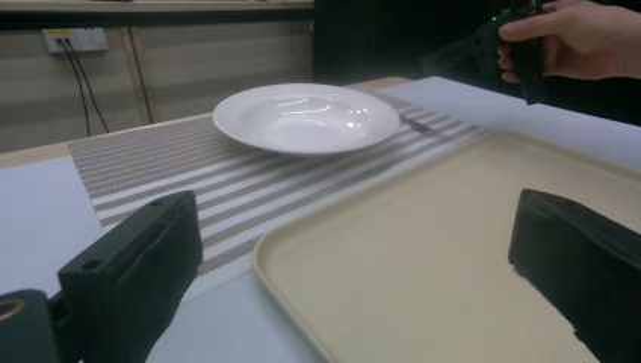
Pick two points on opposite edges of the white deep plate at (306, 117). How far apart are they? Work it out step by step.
Real size ≈ 20.7 cm
Edge pixels: (213, 119), (398, 119)
Apparent size = 398 - 213 = 185 px
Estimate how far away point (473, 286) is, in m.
0.21
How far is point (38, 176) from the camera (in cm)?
30.5
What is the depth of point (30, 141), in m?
1.12
